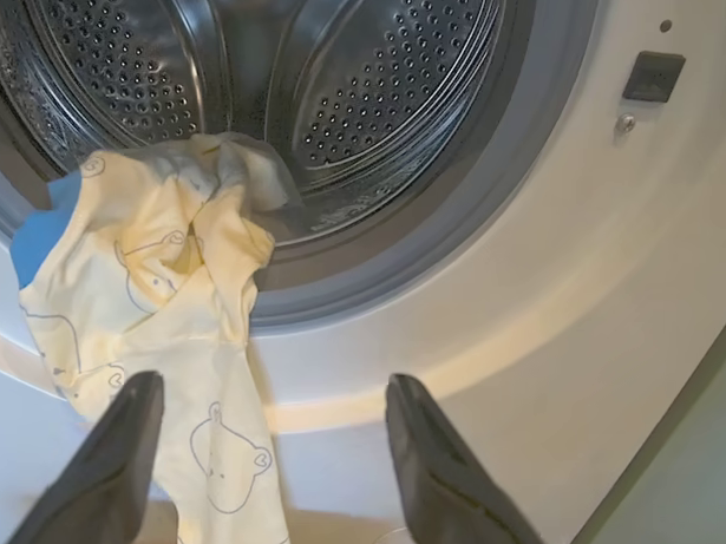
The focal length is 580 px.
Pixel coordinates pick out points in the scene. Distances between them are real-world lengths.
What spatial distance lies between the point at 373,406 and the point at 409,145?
0.17 meters

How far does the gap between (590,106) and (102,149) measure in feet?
0.94

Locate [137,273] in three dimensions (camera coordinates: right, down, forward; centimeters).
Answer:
(-13.4, 0.1, 33.3)

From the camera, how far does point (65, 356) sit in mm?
329

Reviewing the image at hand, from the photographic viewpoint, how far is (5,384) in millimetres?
347

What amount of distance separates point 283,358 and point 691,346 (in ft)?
0.81

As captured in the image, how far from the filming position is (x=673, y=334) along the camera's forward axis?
1.213 feet

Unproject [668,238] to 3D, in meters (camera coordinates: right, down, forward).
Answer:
(0.157, -0.016, 0.329)

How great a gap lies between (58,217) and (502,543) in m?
0.30

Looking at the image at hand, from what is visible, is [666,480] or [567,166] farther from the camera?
[666,480]

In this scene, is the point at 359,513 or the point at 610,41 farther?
the point at 359,513

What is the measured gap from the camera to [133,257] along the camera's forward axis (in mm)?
338

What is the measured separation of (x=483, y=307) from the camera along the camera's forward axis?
36.7cm

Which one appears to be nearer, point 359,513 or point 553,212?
point 553,212

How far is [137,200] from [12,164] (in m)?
0.08

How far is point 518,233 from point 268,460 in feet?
0.67

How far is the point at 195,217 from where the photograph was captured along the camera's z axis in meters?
0.38

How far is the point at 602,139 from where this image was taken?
315 mm

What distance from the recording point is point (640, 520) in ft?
1.60

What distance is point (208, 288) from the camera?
1.108 feet

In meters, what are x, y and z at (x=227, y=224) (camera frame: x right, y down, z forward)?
(-0.087, -0.030, 0.369)
